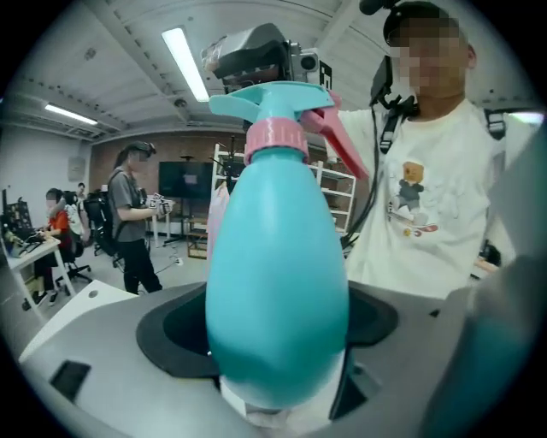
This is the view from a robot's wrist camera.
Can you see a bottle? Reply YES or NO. YES
